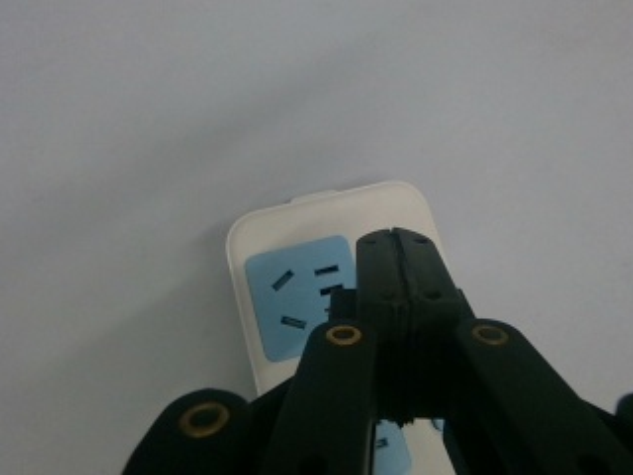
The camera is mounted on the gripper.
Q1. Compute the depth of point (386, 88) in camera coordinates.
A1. The image puts point (386, 88) at a depth of 18.8cm.

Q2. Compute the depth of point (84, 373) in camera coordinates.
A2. The image puts point (84, 373) at a depth of 15.6cm.

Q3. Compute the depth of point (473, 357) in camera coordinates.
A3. The image puts point (473, 357) at a depth of 6.2cm.

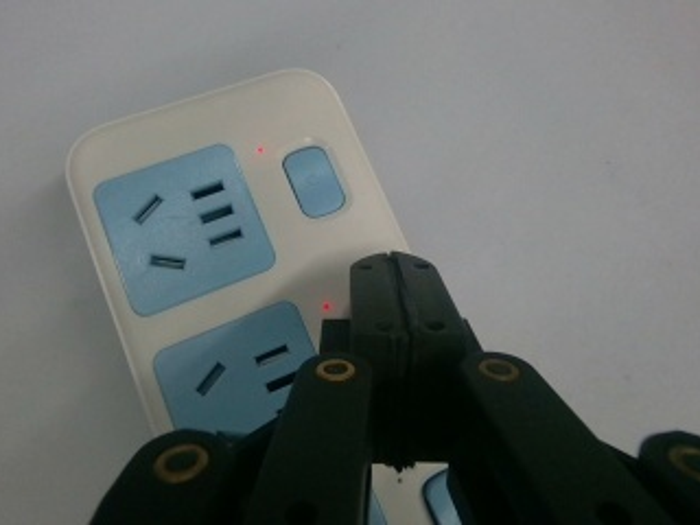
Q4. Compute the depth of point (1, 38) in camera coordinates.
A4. The image puts point (1, 38) at a depth of 14.3cm.

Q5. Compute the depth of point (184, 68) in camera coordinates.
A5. The image puts point (184, 68) at a depth of 14.9cm.

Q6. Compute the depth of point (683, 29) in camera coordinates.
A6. The image puts point (683, 29) at a depth of 17.9cm.

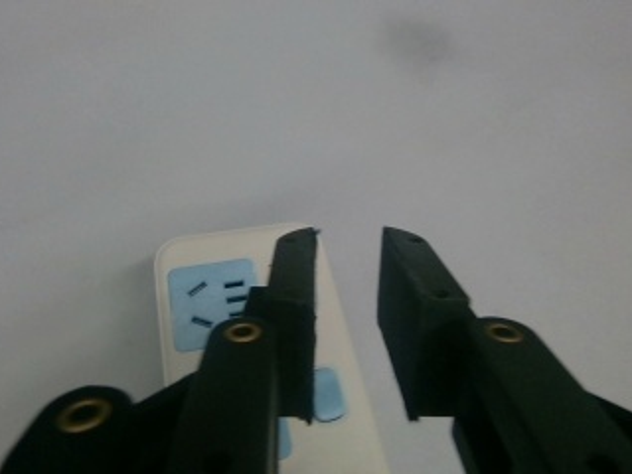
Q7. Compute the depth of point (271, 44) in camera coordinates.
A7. The image puts point (271, 44) at a depth of 28.8cm.

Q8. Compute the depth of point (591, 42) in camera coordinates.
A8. The image puts point (591, 42) at a depth of 36.0cm.

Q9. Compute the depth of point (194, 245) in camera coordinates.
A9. The image puts point (194, 245) at a depth of 17.5cm.

